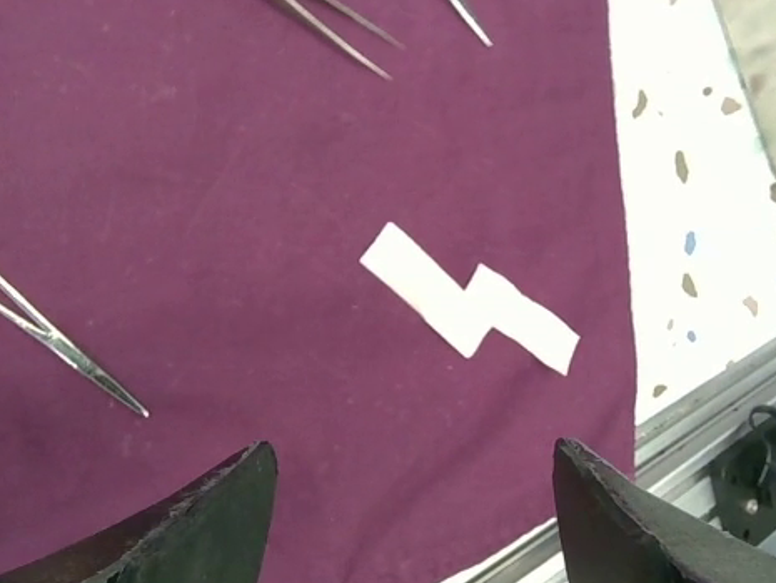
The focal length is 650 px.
TCP lateral offset to the clamp at (82,371)	left: 5 inches
the metal tray at (758,62) horizontal side vs hand	right
